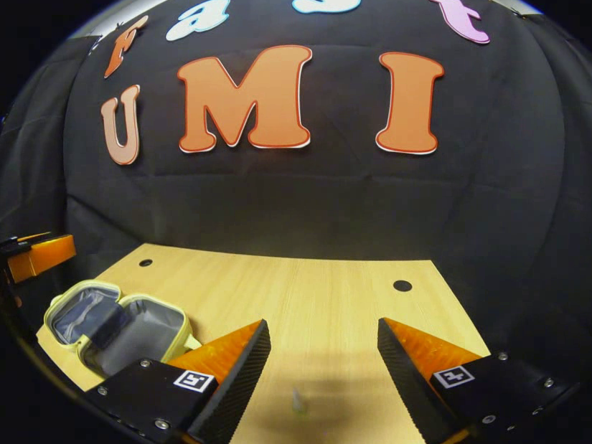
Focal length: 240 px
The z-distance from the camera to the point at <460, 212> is 55.3 cm.
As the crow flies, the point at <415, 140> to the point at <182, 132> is 61.7 cm.
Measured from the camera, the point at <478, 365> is 5.6 cm away.
